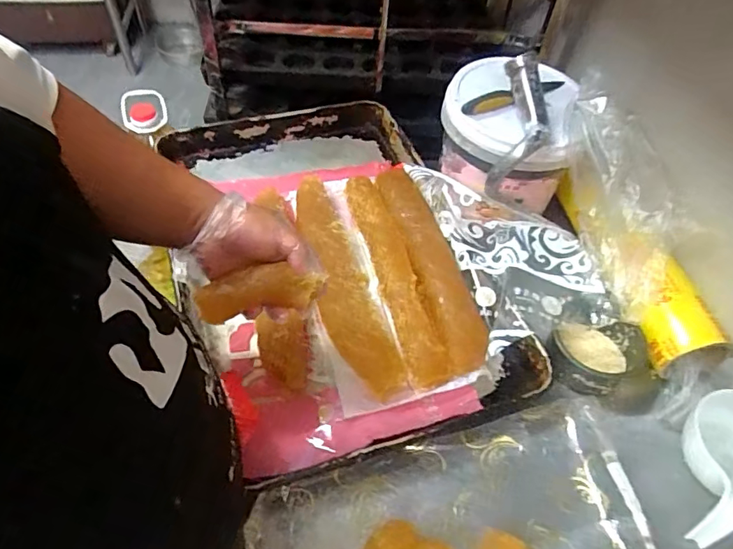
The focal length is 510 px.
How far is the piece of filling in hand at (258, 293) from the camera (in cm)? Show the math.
Edge pixels: (194, 302), (325, 278)
Real span ≈ 13.3 cm
Apparent span = √((325 - 194)² + (302 - 278)²) = 133 px
Depth = focal length × real span / apparent span = 510 × 13.3 / 133 = 51.0 cm
